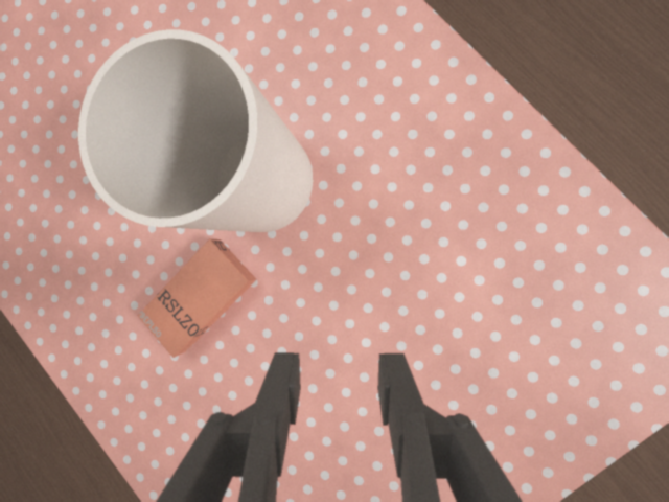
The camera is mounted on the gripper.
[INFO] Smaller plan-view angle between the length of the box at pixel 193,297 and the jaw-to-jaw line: 44°
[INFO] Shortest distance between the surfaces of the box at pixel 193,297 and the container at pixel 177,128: 21 millimetres
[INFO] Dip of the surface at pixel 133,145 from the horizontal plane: 88°
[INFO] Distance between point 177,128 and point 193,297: 154 millimetres
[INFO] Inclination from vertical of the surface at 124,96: 1°
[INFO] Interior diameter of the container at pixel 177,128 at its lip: 102 millimetres
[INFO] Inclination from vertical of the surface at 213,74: 1°
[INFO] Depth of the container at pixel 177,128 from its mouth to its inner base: 153 millimetres
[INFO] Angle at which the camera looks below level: 81°
